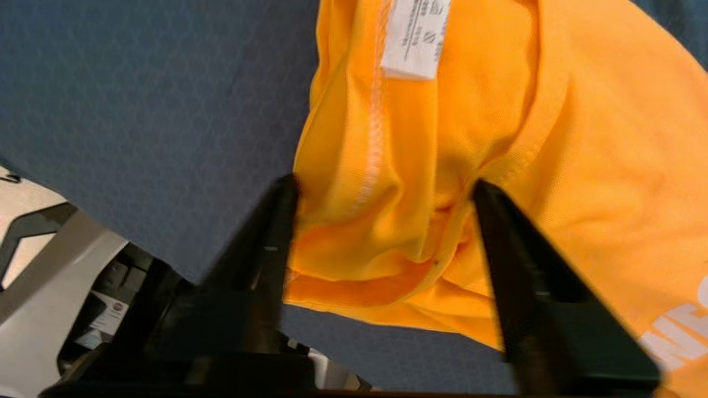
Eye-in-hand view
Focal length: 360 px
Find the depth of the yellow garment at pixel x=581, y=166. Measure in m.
0.129 m.

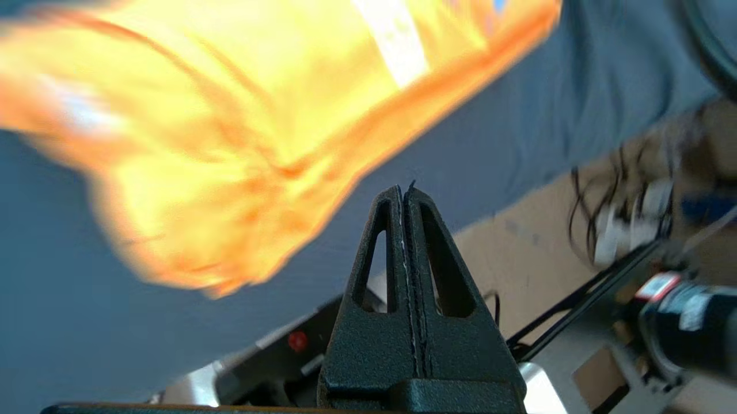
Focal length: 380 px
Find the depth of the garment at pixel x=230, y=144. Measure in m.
0.209 m.

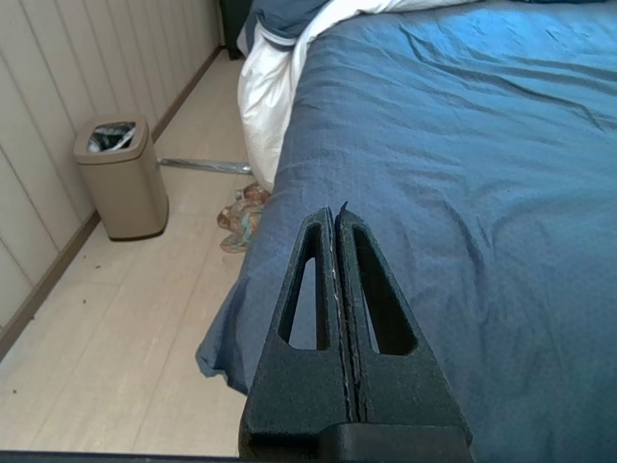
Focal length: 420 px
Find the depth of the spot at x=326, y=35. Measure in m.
0.743 m.

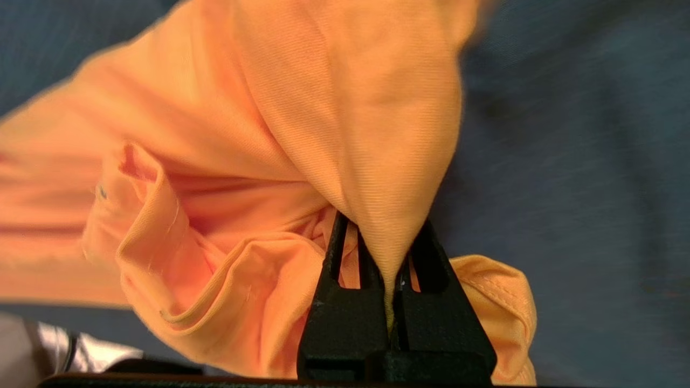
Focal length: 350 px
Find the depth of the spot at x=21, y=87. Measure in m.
0.168 m.

